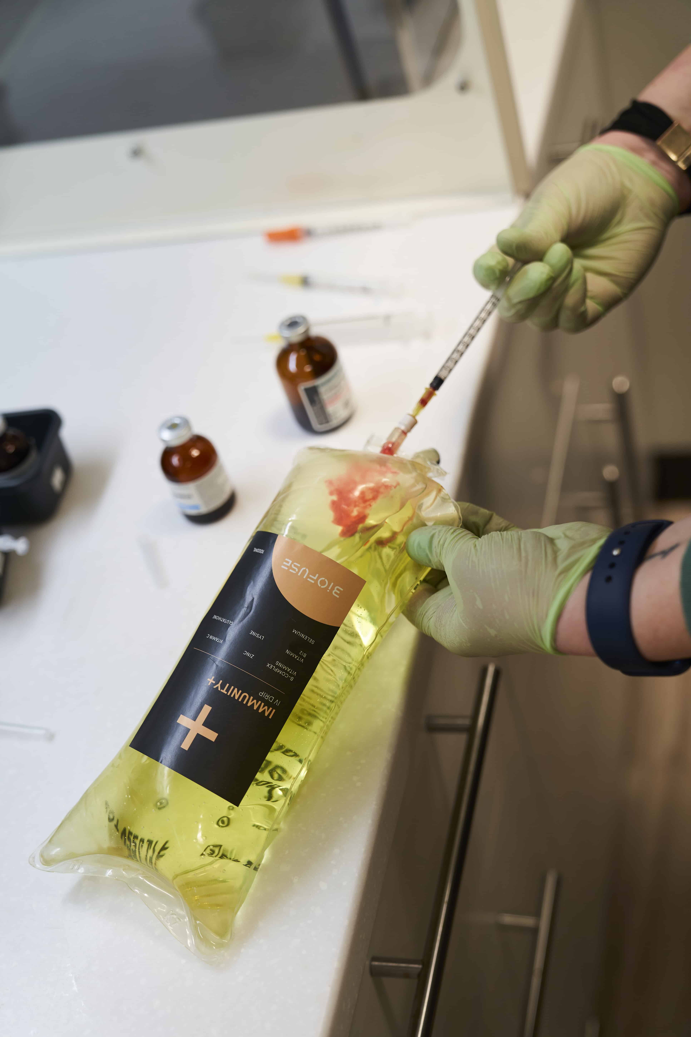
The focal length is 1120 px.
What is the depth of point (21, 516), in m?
0.62
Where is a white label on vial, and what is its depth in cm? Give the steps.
Position in the image: (327, 399)
Edges: (321, 431), (337, 360)
Size in the image = √((337 − 321)² + (431 − 360)²) = 73 px
Real size ≈ 4.0 cm
Depth = focal length × real size / size in the image = 1120 × 4.0 / 73 = 61.4 cm
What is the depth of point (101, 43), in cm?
77.3
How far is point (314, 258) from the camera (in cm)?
75.3
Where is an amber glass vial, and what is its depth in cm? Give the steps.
Position in the image: (313, 377)
Edges: (290, 317), (332, 430)
Size in the image = √((332 − 290)² + (430 − 317)²) = 121 px
Real size ≈ 6.5 cm
Depth = focal length × real size / size in the image = 1120 × 6.5 / 121 = 60.2 cm
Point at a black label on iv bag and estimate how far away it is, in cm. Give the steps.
Position in the image: (249, 665)
Edges: (182, 773), (317, 551)
Size in the image = √((317 − 182)² + (773 − 551)²) = 260 px
Real size ≈ 10.7 cm
Depth = focal length × real size / size in the image = 1120 × 10.7 / 260 = 46.1 cm
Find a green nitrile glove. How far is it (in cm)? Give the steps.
Position in the image: (581, 240)
Edges: (505, 318), (654, 167)
Size in the image = √((654 − 505)² + (318 − 167)²) = 212 px
Real size ≈ 12.0 cm
Depth = focal length × real size / size in the image = 1120 × 12.0 / 212 = 63.4 cm
